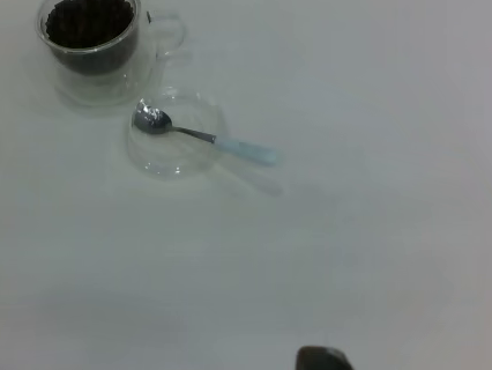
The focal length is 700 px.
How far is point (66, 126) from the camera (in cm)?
60.2
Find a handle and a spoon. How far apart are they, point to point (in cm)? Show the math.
Handle: pixel (259, 154), depth ~ 55.9 cm
Spoon: pixel (154, 121), depth ~ 59.1 cm
Offset across the image ~ 8.9 cm
Depth offset = 59.1 - 55.9 = 3.2 cm
Total distance = sqrt(offset across the image**2 + depth offset**2) = sqrt(8.9**2 + 3.2**2) = 9.5 cm
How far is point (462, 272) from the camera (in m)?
0.494
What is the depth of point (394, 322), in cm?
48.1
